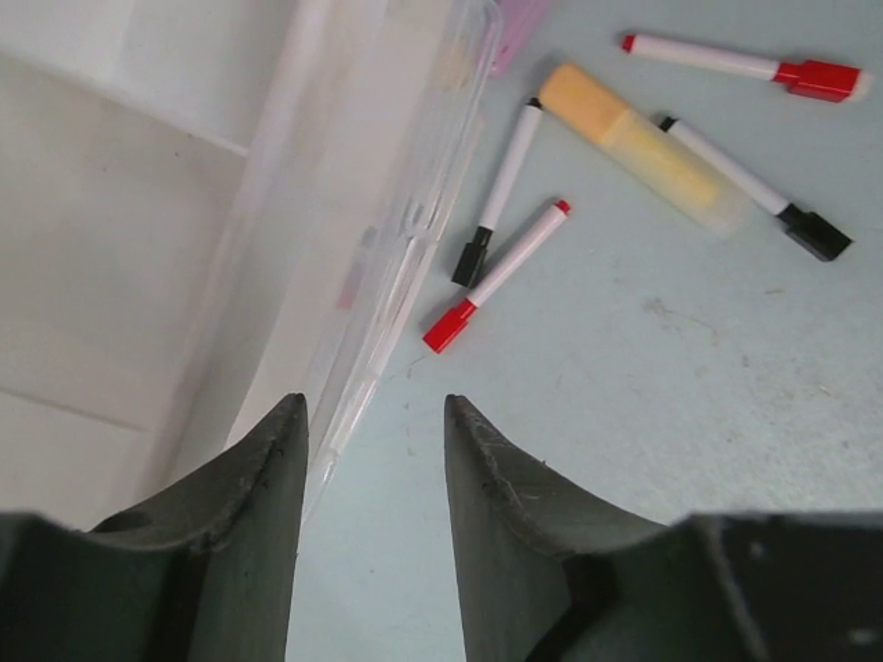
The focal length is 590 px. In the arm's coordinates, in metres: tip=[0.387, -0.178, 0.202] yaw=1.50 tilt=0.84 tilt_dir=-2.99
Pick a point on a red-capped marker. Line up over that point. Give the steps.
Red-capped marker: pixel (455, 317)
Where the gripper would land: (465, 340)
Error right in the image ≈ -0.005 m
Error up in the image ≈ 0.013 m
Image right, in the arm's axes = (cos(yaw), sin(yaw)) = (cos(1.50), sin(1.50)) = (0.071, 0.997)
Image up, in the arm's axes = (-sin(yaw), cos(yaw)) = (-0.997, 0.071)
Move = error right × image right + error up × image up = -0.005 × (0.071, 0.997) + 0.013 × (-0.997, 0.071) = (-0.013, -0.004) m
New position = tip + move = (0.387, -0.178) + (-0.013, -0.004) = (0.374, -0.182) m
Distance to move = √((-0.013)² + (-0.004)²) = 0.014 m
Lined up before the move (within 0.02 m)? 0.014 < 0.02, so yes
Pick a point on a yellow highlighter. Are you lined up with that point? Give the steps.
Yellow highlighter: pixel (577, 99)
Where the gripper would land: (465, 340)
Error right in the image ≈ 0.056 m
Error up in the image ≈ 0.122 m
Image right, in the arm's axes = (cos(yaw), sin(yaw)) = (cos(1.50), sin(1.50)) = (0.071, 0.997)
Image up, in the arm's axes = (-sin(yaw), cos(yaw)) = (-0.997, 0.071)
Move = error right × image right + error up × image up = 0.056 × (0.071, 0.997) + 0.122 × (-0.997, 0.071) = (-0.118, 0.064) m
New position = tip + move = (0.387, -0.178) + (-0.118, 0.064) = (0.269, -0.114) m
Distance to move = √((-0.118)² + 0.064²) = 0.134 m
Lined up (within 0.02 m)? 0.134 ≥ 0.02, so no
